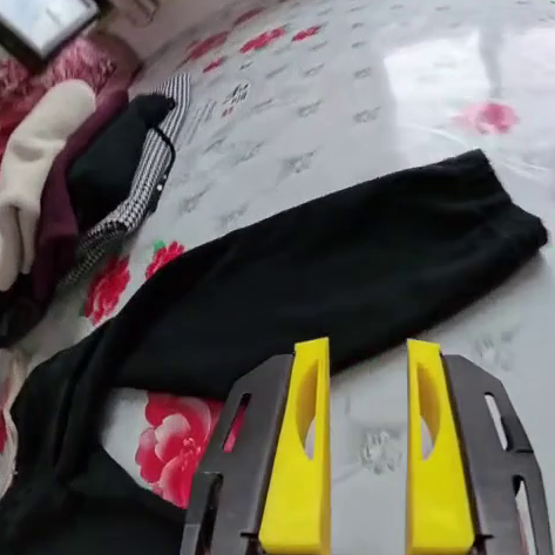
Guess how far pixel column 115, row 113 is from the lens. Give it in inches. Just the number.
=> 23.9
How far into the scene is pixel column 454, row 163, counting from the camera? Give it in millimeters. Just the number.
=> 280
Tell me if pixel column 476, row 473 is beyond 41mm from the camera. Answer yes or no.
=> yes
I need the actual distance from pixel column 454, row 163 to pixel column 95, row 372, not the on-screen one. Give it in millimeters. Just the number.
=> 466
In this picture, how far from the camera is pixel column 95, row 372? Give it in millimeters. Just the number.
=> 387
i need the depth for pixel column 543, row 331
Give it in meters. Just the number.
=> 0.190
